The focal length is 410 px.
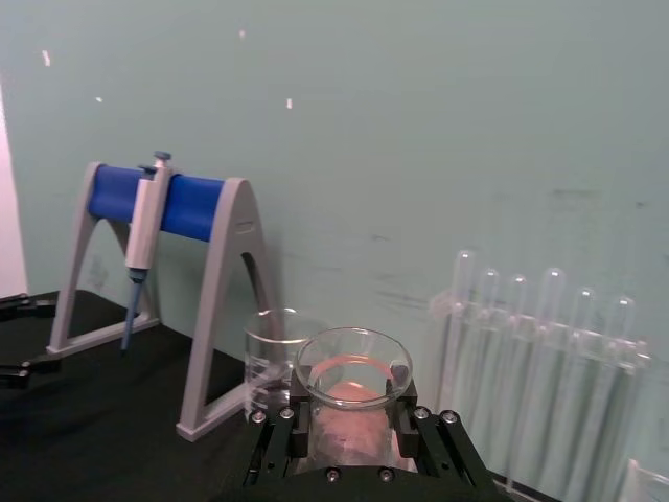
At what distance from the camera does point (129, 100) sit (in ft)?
2.15

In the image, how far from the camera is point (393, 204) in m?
0.43

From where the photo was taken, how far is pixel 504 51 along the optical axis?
0.35 m

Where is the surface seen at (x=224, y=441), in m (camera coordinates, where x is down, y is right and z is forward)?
(0.202, -0.114, 0.434)

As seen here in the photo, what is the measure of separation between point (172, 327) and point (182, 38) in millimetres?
447

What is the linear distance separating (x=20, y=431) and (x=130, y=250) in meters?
0.21

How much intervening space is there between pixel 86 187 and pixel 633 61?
622mm

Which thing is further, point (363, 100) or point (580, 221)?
point (363, 100)

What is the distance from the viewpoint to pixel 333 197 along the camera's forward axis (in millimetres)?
470

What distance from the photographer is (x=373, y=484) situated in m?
0.10

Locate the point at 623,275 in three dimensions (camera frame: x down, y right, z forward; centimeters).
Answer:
(1.9, 23.2, 32.4)

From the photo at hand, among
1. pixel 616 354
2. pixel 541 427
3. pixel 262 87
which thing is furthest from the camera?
pixel 262 87

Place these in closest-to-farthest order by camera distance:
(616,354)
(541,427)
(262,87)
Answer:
(616,354) < (541,427) < (262,87)

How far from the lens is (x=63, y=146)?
0.80 metres

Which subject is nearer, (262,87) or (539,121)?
(539,121)

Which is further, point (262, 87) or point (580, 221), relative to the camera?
point (262, 87)

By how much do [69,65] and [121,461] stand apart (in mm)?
694

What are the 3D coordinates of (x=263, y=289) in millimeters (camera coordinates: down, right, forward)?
(45, -81, 490)

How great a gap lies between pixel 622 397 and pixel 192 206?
443 mm

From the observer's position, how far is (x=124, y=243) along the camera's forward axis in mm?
625

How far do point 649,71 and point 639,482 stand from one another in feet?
1.05

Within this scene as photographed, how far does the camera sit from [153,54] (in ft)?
1.98

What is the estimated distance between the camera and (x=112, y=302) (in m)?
0.79
